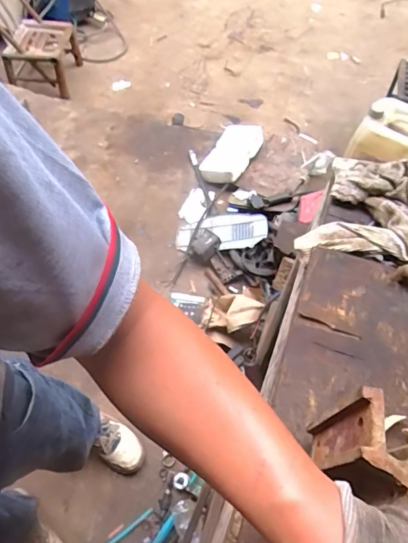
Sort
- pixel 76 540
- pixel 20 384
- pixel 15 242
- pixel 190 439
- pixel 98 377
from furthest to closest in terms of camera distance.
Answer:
1. pixel 76 540
2. pixel 20 384
3. pixel 98 377
4. pixel 190 439
5. pixel 15 242

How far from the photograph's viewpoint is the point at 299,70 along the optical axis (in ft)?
8.348

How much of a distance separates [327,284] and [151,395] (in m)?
0.412

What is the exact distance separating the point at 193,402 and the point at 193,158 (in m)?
1.717

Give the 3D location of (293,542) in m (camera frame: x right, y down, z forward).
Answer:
(0.053, 0.161, 0.256)

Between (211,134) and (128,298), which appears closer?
(128,298)

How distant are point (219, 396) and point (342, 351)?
0.350m

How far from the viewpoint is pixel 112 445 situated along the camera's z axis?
4.117 feet

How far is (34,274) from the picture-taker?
0.243 metres

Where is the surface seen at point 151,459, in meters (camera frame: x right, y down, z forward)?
(-0.158, 0.569, 1.320)

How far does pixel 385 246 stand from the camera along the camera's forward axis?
656mm

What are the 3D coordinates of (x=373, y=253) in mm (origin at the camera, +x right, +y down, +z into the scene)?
(258, -28, 659)

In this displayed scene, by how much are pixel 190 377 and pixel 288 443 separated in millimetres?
79

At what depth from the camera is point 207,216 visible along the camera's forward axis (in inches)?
68.27

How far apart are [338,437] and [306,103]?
7.377 feet

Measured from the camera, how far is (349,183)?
715mm

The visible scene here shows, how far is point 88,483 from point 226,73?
7.491 feet

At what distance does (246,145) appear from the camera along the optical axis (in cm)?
185.1

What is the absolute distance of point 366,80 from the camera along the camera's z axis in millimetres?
2360

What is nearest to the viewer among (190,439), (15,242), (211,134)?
(15,242)

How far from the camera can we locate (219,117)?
2278mm

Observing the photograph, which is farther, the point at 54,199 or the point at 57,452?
the point at 57,452

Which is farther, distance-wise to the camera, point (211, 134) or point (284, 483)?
point (211, 134)
